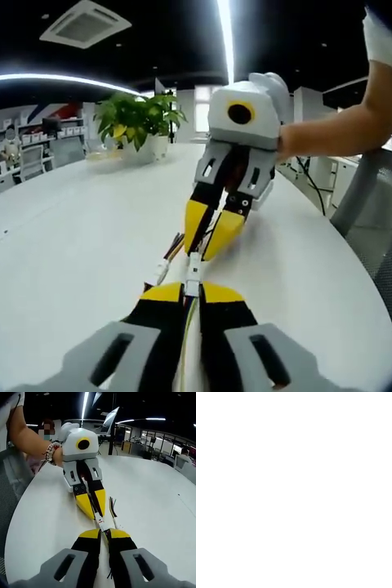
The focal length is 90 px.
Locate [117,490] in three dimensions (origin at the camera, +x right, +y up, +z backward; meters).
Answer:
(0.058, -0.001, -0.252)

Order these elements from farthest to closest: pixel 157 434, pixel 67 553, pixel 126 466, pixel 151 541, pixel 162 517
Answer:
pixel 157 434 > pixel 126 466 > pixel 162 517 > pixel 151 541 > pixel 67 553

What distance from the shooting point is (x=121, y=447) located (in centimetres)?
514.1

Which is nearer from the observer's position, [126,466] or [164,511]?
[164,511]

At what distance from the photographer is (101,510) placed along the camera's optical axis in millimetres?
152

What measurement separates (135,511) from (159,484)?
0.746ft

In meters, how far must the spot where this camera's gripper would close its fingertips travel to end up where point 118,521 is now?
0.038

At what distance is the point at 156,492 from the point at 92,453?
0.257 m

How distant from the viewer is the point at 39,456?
222mm

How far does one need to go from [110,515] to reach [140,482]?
202 millimetres

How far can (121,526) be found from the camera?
14.7 cm

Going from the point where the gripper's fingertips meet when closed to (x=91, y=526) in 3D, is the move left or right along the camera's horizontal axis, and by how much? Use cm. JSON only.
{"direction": "left", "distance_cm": 3.1}

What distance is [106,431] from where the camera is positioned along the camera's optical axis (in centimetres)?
53.0

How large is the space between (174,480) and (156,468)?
0.171m

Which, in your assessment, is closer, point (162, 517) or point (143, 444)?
point (162, 517)

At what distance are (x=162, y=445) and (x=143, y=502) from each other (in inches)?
243.23

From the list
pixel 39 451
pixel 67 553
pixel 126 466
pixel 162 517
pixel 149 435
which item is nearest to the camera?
pixel 67 553

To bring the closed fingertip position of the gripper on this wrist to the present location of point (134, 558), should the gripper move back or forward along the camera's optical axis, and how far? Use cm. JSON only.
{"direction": "back", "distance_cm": 7.5}

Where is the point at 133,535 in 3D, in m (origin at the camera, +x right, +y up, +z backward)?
(0.067, -0.087, -0.137)

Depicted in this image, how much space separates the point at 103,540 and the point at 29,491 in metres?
0.266

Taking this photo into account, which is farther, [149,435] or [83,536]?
[149,435]

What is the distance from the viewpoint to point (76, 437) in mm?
127

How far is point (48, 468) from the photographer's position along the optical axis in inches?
14.38

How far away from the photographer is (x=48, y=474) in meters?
0.313

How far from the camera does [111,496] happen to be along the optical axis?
0.748 ft

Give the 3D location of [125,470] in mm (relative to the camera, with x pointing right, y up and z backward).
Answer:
(125, 89, -379)

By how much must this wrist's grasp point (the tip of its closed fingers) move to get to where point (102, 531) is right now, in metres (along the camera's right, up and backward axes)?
(-0.011, -0.013, -0.005)
